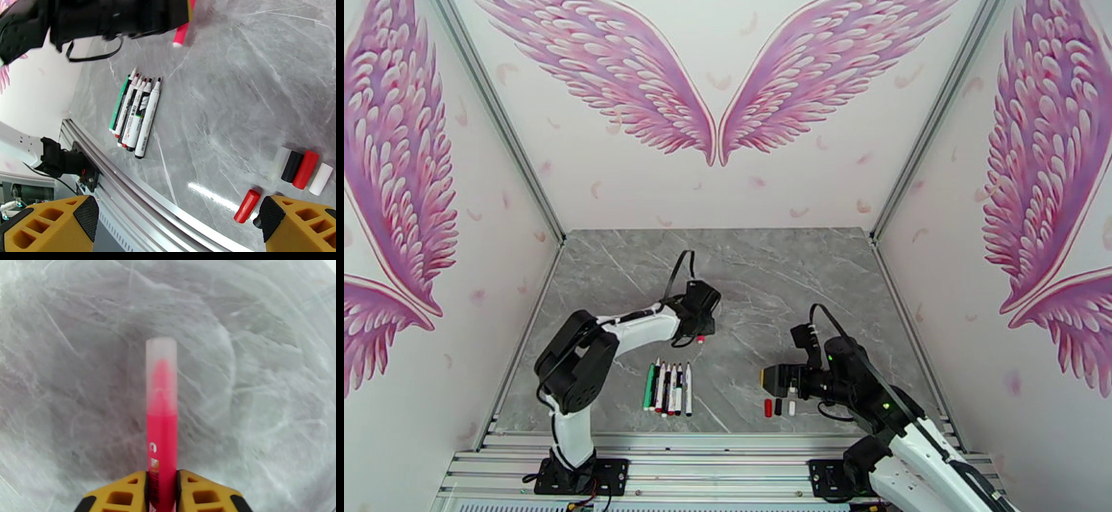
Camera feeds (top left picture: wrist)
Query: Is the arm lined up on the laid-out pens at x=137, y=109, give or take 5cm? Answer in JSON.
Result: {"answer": false}
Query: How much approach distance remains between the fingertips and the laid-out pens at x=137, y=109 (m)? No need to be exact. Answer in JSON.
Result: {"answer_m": 0.24}
